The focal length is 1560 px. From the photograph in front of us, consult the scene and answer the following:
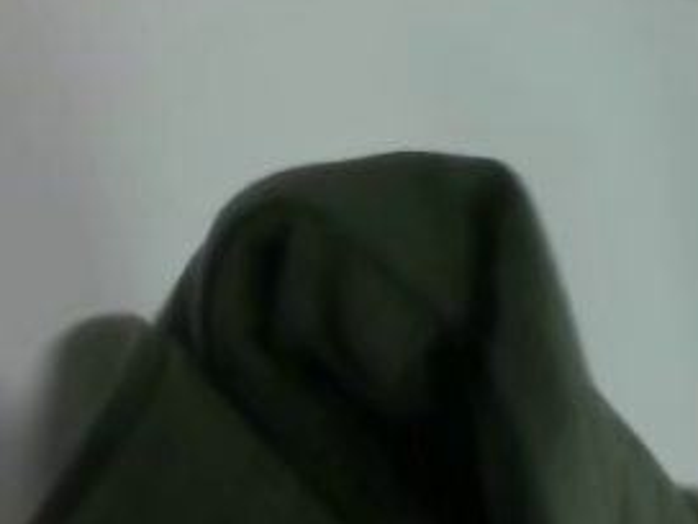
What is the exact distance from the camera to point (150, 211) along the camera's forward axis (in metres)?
0.435

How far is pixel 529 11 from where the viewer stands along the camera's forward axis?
65.7 cm

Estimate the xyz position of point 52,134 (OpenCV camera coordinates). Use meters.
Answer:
(-0.078, -0.033, 0.414)

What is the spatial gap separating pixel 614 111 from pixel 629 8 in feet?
0.234

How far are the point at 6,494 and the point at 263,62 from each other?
0.600ft

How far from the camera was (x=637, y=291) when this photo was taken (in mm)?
664

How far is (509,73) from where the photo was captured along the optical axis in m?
0.626

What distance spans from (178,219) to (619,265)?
0.270m

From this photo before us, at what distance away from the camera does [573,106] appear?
665mm

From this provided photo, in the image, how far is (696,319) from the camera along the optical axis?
704mm

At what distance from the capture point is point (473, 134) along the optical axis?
23.20 inches

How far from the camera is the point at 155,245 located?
0.433 meters

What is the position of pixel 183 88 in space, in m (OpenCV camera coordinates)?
(-0.049, -0.051, 0.462)

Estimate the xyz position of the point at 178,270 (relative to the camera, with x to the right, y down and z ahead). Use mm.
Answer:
(-48, 3, 437)

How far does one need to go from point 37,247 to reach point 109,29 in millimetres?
78

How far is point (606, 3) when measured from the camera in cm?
72.2
